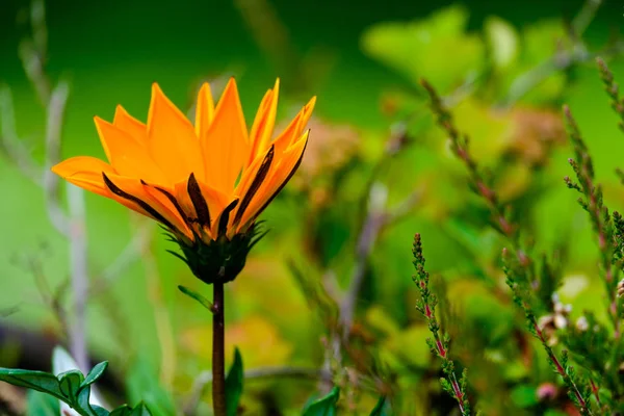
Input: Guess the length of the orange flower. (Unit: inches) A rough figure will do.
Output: approx. 3 inches
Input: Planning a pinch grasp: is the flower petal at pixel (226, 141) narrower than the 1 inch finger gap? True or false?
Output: true
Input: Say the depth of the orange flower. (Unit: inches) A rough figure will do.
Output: approx. 13 inches
